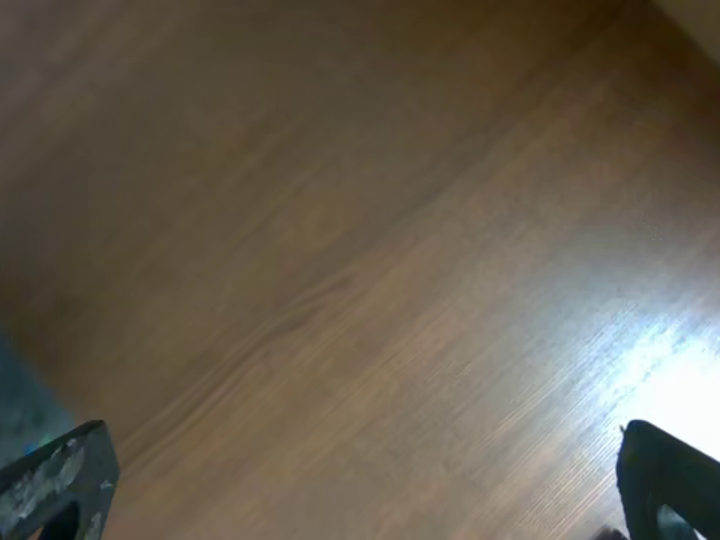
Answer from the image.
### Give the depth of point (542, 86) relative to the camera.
About 0.432 meters.

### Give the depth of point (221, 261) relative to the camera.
About 0.433 meters.

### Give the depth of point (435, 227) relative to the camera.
About 0.429 meters.

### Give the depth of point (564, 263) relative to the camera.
About 0.425 meters.

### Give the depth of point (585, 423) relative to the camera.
About 0.419 meters.

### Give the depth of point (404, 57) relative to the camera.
About 0.436 meters.

